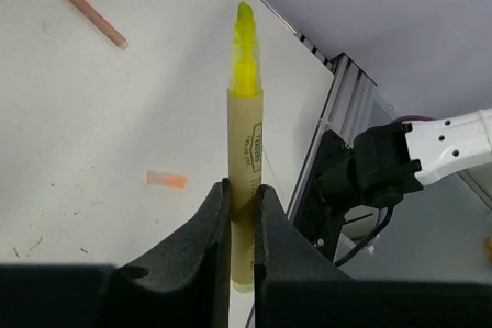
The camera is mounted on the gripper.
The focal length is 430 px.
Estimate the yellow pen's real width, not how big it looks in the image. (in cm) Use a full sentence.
The width across the yellow pen works out to 1.0 centimeters.

